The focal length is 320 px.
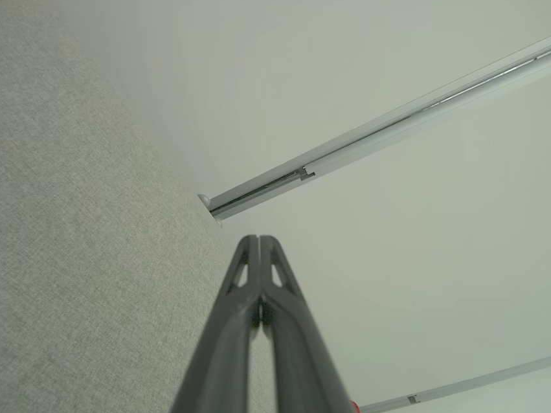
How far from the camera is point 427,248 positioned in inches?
34.37

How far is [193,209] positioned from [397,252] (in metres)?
0.66

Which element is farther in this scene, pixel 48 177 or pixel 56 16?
pixel 56 16

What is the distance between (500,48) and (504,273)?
2.017 feet

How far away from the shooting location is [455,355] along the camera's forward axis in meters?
1.09

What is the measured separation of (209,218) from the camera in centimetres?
45.2

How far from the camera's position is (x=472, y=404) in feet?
4.06

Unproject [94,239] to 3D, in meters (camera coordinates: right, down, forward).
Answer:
(-0.130, 0.024, 0.224)

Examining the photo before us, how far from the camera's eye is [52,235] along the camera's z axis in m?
0.19

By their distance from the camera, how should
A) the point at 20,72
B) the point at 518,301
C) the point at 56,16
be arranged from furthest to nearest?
the point at 518,301 > the point at 56,16 > the point at 20,72

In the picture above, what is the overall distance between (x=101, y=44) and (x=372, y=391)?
1.37 meters

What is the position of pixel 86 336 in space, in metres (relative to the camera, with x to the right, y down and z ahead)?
(-0.114, 0.079, 0.184)

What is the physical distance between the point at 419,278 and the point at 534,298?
15.39 inches

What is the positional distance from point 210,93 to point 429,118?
1.570 feet

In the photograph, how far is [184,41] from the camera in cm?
63.6

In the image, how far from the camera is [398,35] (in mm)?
640

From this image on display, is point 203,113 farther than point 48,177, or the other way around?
point 203,113

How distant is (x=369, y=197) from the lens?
79.7cm

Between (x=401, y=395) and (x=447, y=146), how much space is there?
0.99 metres

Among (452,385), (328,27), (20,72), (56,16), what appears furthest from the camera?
(452,385)

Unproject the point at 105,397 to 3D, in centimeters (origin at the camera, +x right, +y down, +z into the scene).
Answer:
(-10.1, 11.3, 17.8)

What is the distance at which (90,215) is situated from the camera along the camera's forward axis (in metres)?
0.23

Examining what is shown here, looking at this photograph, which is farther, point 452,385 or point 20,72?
point 452,385
